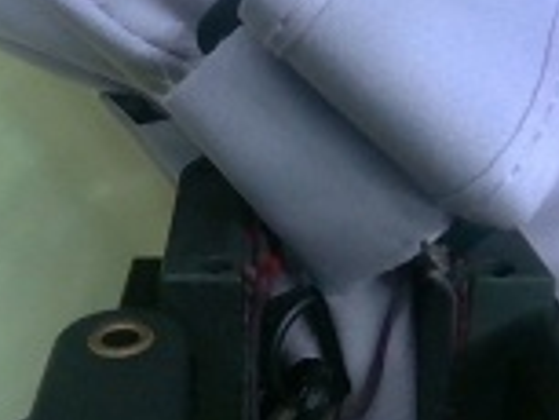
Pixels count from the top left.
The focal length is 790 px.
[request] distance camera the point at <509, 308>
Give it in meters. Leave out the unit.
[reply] 0.078
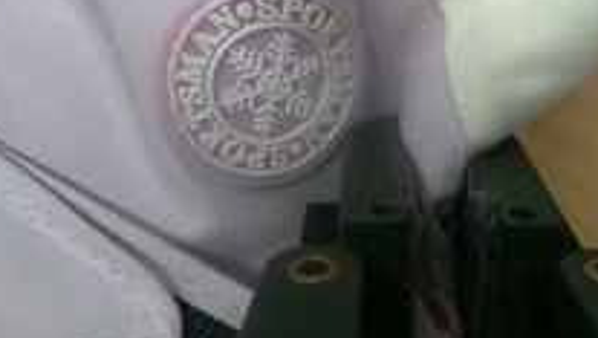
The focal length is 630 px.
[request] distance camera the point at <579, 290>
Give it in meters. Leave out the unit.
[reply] 0.067
